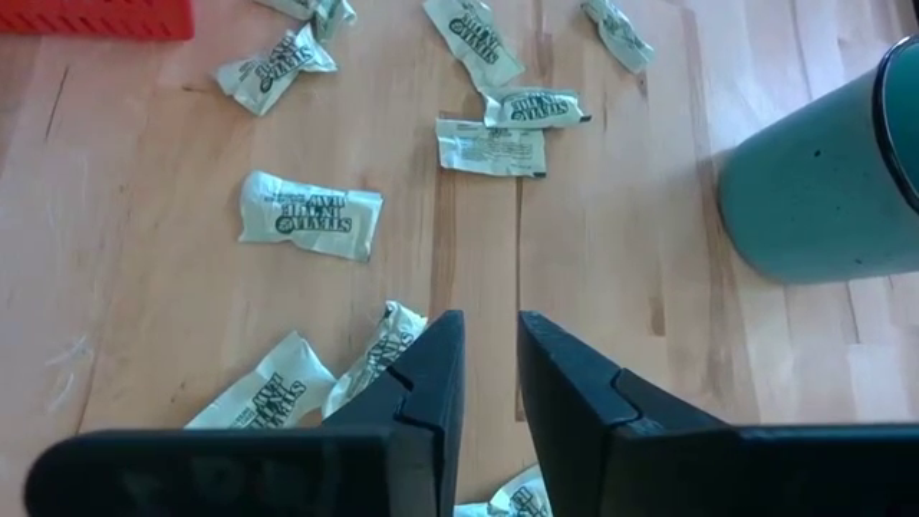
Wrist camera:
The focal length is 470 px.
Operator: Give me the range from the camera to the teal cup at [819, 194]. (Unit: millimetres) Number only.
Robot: 222
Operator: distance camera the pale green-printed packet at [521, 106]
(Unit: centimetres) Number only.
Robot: 24.9
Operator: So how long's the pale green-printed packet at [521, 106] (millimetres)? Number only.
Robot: 52
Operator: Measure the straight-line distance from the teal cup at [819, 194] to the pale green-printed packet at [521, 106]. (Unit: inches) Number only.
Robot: 5.9
